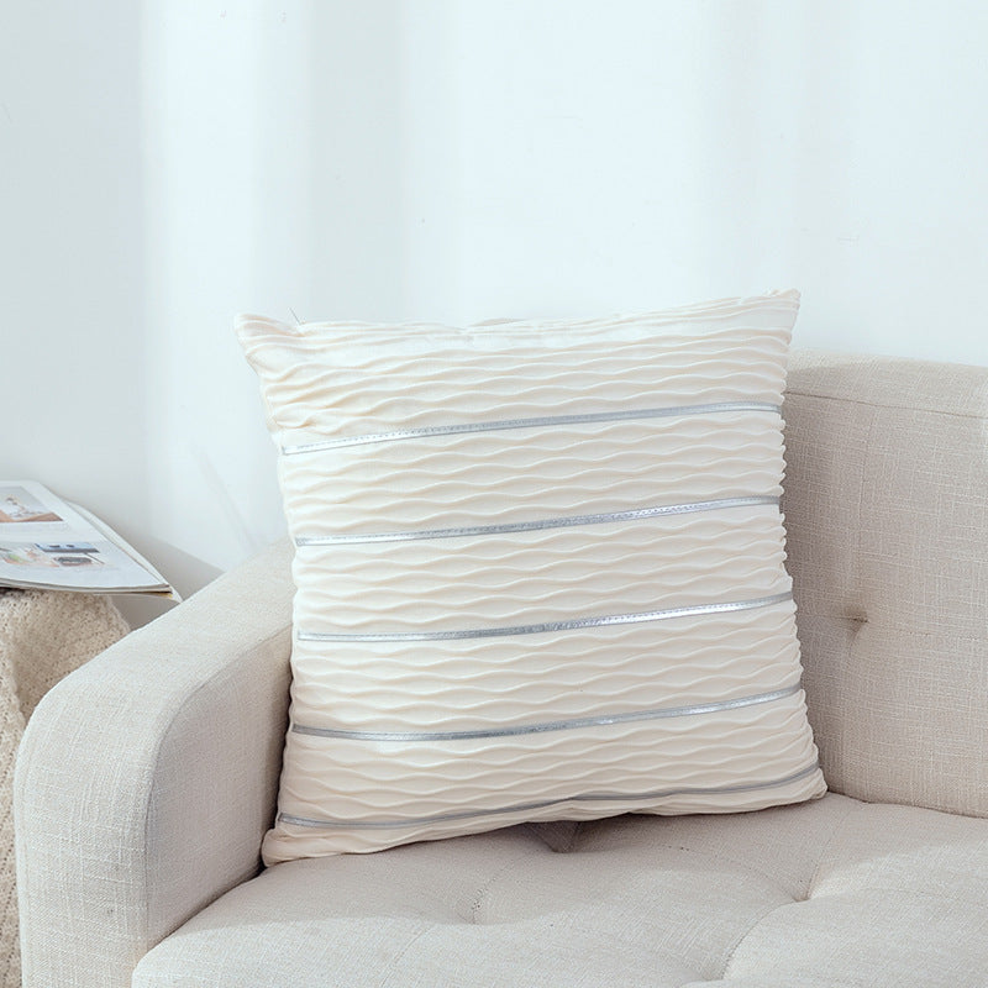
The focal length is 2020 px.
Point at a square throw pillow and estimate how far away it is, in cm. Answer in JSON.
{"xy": [534, 573], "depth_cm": 154.6}
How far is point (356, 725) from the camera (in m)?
1.56
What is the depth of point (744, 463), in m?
1.61
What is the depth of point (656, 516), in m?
1.57
